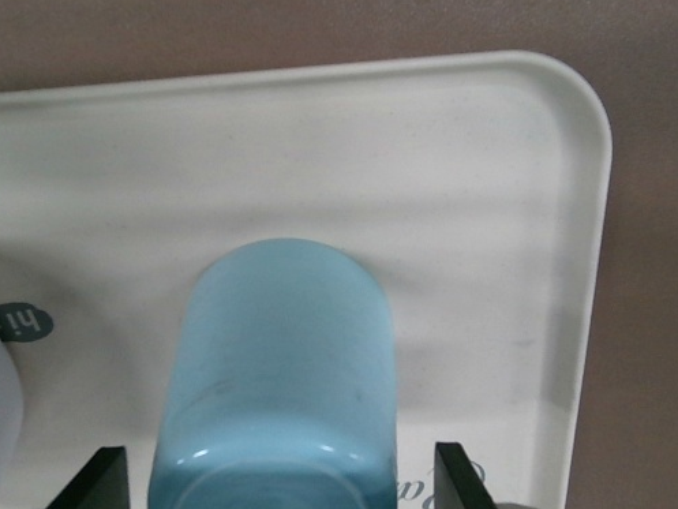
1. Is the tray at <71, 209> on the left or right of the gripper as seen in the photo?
Confirmed: left.
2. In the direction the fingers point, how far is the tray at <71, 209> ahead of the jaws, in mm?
About 14 millimetres, forward only.
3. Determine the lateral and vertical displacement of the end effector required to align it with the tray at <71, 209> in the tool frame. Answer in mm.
The sideways and vertical offset from the gripper's axis to the tray at <71, 209> is 70 millimetres to the left and 76 millimetres up.
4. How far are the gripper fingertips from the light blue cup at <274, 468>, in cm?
About 6 centimetres from the light blue cup at <274, 468>.
